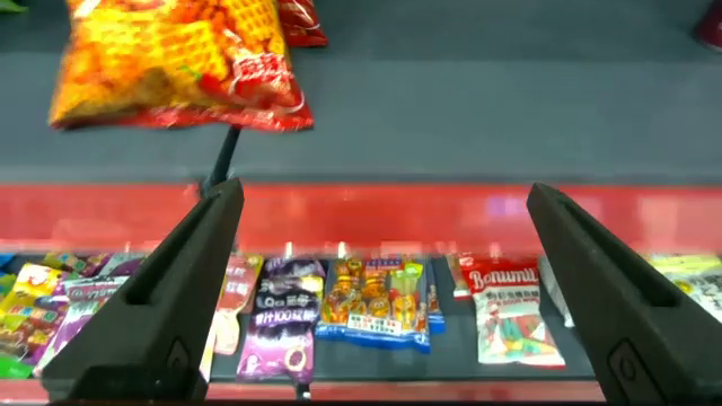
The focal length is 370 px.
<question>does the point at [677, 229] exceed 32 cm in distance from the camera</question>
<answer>no</answer>
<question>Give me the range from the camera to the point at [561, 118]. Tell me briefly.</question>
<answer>It's roughly 22.5 cm from the lens.</answer>
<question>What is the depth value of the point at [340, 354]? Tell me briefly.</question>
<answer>Looks like 49.5 cm.</answer>
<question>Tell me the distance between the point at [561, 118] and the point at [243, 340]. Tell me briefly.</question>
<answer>46.8 cm or so.</answer>
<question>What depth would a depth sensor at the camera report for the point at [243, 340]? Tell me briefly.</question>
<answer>Close to 51.0 cm.</answer>
